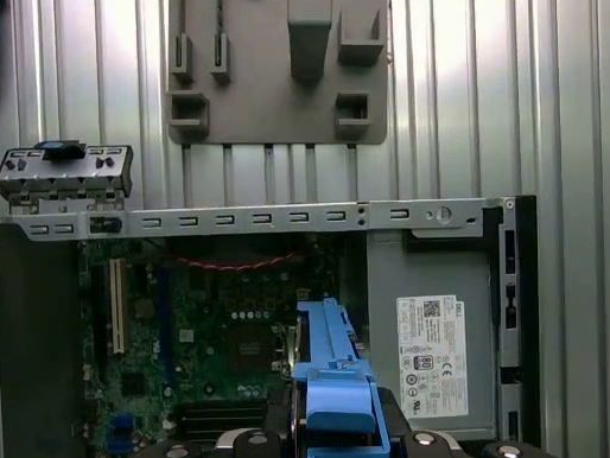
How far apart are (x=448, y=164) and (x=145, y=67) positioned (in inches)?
12.15

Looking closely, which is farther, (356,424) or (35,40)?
(35,40)

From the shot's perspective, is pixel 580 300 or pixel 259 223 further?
pixel 580 300

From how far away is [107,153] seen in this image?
327 millimetres

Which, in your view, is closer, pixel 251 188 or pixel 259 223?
pixel 259 223

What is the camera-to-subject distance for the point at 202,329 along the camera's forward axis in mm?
439

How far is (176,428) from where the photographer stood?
1.429 feet

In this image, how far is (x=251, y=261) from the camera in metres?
0.435

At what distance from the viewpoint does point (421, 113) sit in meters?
0.453

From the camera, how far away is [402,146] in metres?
0.453

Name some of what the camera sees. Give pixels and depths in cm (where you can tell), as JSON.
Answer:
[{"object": "metal bracket", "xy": [62, 172], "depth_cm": 31.9}, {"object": "disk", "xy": [329, 380], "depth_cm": 13.5}, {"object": "grey fixture plate", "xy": [283, 42]}, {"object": "white label", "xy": [436, 350], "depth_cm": 29.7}, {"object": "motherboard", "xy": [223, 339], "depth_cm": 43.9}]

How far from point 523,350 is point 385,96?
0.869ft

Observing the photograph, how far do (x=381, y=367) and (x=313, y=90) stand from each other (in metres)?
0.268

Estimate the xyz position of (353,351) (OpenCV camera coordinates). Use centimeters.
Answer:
(1.7, 4.4, 17.0)

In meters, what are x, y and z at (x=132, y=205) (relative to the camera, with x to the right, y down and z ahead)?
(-0.168, -0.023, 0.455)

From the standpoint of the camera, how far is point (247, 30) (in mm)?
443

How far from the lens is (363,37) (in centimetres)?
44.2

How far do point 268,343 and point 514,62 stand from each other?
359 millimetres
